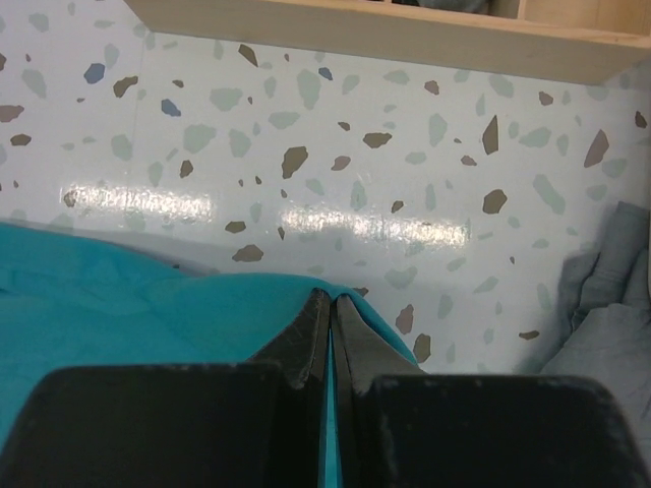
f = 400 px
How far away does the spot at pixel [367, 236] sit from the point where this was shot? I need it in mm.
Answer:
Approx. 274 mm
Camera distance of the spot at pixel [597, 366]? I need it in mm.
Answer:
Approx. 240 mm
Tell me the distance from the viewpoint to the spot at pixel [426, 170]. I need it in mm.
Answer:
Approx. 273 mm
